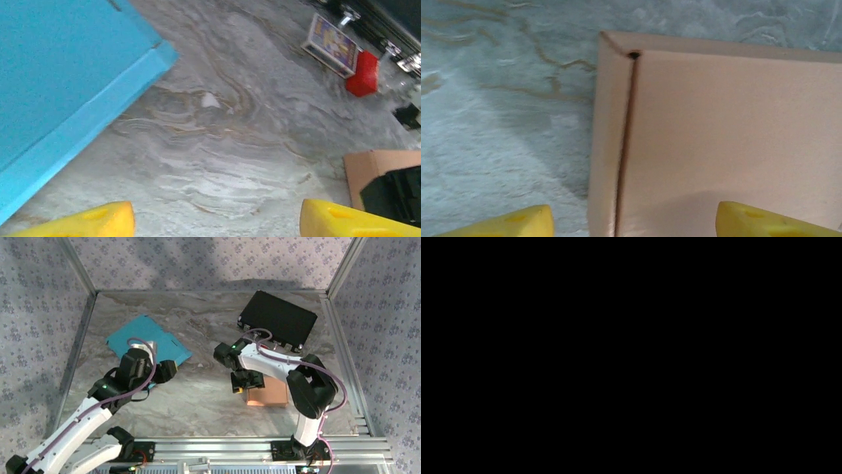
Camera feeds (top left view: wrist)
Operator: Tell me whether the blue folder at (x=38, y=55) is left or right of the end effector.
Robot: Left
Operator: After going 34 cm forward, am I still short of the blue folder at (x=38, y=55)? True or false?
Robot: False
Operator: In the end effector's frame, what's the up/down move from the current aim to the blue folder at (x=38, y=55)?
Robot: 1.0 cm up
